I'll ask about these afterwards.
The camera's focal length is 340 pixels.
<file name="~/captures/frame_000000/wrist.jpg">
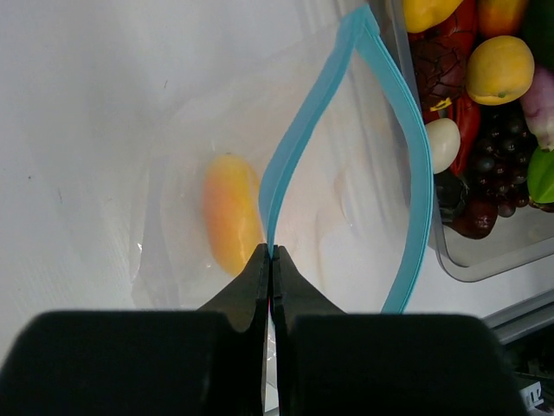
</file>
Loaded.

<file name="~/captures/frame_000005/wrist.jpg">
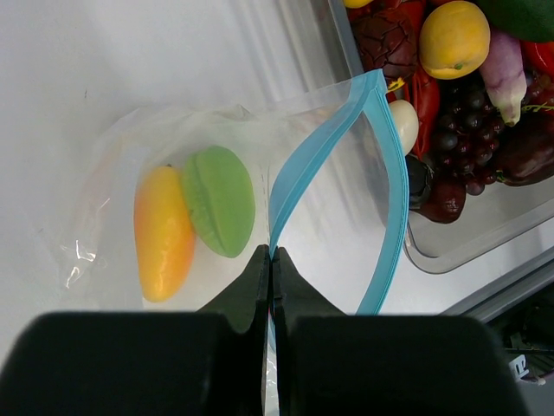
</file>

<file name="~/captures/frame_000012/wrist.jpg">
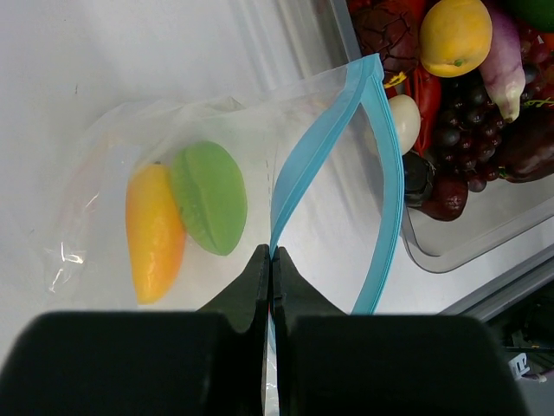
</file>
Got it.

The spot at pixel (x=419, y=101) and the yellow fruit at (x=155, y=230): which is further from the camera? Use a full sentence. As for the spot at pixel (x=419, y=101) and the yellow fruit at (x=155, y=230), the farther away is the spot at pixel (x=419, y=101).
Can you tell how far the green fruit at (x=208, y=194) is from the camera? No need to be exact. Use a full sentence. The z-distance from the camera to the green fruit at (x=208, y=194) is 280 mm.
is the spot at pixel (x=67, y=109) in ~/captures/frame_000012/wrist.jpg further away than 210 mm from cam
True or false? true
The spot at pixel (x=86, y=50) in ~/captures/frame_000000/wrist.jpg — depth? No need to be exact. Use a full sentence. The distance from the camera to the spot at pixel (x=86, y=50) in ~/captures/frame_000000/wrist.jpg is 326 mm.
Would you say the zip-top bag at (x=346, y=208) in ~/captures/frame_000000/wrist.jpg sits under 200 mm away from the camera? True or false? false
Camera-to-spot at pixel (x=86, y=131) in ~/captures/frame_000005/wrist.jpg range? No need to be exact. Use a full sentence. The camera sees the spot at pixel (x=86, y=131) in ~/captures/frame_000005/wrist.jpg at a depth of 306 mm.
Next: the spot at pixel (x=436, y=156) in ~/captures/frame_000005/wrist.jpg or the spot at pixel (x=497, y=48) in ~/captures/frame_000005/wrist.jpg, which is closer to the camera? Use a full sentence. Of the spot at pixel (x=436, y=156) in ~/captures/frame_000005/wrist.jpg and the spot at pixel (x=497, y=48) in ~/captures/frame_000005/wrist.jpg, the shallower in depth is the spot at pixel (x=497, y=48) in ~/captures/frame_000005/wrist.jpg.
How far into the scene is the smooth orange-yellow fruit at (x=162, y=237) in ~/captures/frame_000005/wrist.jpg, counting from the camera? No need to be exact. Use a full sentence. The image puts the smooth orange-yellow fruit at (x=162, y=237) in ~/captures/frame_000005/wrist.jpg at a depth of 283 mm.
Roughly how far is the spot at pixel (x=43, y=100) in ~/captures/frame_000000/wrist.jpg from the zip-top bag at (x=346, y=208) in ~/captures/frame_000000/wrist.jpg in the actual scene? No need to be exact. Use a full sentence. The real-world distance between the spot at pixel (x=43, y=100) in ~/captures/frame_000000/wrist.jpg and the zip-top bag at (x=346, y=208) in ~/captures/frame_000000/wrist.jpg is approximately 334 mm.
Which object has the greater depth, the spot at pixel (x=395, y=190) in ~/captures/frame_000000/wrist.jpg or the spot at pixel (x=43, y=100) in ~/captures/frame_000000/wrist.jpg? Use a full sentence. Measured from the camera, the farther of the spot at pixel (x=395, y=190) in ~/captures/frame_000000/wrist.jpg and the spot at pixel (x=43, y=100) in ~/captures/frame_000000/wrist.jpg is the spot at pixel (x=395, y=190) in ~/captures/frame_000000/wrist.jpg.
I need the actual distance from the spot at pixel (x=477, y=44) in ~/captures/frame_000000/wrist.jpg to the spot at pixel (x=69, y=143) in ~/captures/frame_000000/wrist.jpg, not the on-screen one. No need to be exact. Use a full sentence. Going straight from the spot at pixel (x=477, y=44) in ~/captures/frame_000000/wrist.jpg to the spot at pixel (x=69, y=143) in ~/captures/frame_000000/wrist.jpg covers 436 mm.
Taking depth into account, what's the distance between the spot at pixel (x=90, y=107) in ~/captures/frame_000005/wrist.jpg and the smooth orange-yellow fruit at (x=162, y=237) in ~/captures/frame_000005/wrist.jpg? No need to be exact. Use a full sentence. distance from the spot at pixel (x=90, y=107) in ~/captures/frame_000005/wrist.jpg to the smooth orange-yellow fruit at (x=162, y=237) in ~/captures/frame_000005/wrist.jpg is roughly 139 mm
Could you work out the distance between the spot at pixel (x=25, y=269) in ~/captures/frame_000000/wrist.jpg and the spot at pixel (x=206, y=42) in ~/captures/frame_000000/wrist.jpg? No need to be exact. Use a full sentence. Between the spot at pixel (x=25, y=269) in ~/captures/frame_000000/wrist.jpg and the spot at pixel (x=206, y=42) in ~/captures/frame_000000/wrist.jpg, the distance is 296 mm.
